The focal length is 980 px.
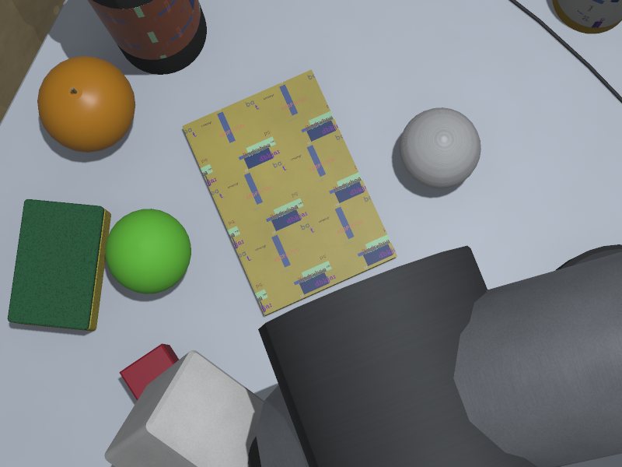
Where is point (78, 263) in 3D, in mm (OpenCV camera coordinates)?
(-183, 24, 773)

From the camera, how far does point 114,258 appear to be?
74.5cm

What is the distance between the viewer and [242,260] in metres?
0.791

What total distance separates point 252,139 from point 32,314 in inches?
8.80

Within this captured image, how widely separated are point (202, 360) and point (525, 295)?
0.193 meters

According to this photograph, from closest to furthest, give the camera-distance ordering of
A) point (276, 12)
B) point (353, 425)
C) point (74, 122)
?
point (353, 425) < point (74, 122) < point (276, 12)

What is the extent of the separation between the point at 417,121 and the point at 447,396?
40.8cm

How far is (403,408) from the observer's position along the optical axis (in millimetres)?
383

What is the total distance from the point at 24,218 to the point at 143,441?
339 millimetres

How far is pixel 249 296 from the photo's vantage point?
2.614ft

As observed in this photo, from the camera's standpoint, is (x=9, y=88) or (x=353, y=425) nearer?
(x=353, y=425)

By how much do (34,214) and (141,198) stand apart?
8.6 cm

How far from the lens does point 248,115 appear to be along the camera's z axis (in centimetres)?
80.8

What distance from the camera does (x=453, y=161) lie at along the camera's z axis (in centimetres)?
74.9

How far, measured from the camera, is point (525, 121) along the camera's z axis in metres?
0.812

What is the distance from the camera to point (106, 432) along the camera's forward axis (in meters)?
0.784

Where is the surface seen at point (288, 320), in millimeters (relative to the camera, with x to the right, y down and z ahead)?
(-9, 36, 404)

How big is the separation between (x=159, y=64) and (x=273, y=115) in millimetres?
101

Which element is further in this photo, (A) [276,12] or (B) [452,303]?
(A) [276,12]

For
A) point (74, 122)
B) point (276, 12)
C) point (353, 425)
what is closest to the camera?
point (353, 425)

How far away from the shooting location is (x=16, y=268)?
773mm

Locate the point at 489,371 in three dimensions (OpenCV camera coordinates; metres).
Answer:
(0.069, 0.054, 0.381)
